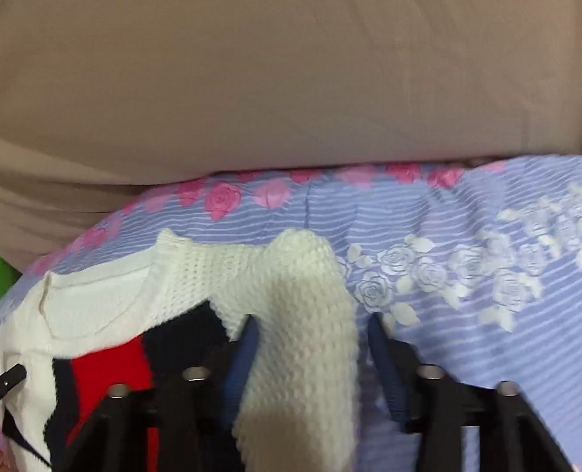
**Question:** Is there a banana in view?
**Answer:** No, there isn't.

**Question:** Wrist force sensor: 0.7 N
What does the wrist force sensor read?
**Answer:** The wrist force sensor reads 0.7 N.

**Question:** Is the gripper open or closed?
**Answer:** The gripper is open.

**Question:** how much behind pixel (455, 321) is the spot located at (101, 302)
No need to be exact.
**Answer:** It's 67 mm deeper.

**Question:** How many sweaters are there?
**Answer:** Just one.

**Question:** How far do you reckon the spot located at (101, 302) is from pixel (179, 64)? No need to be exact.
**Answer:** I get 181 mm.

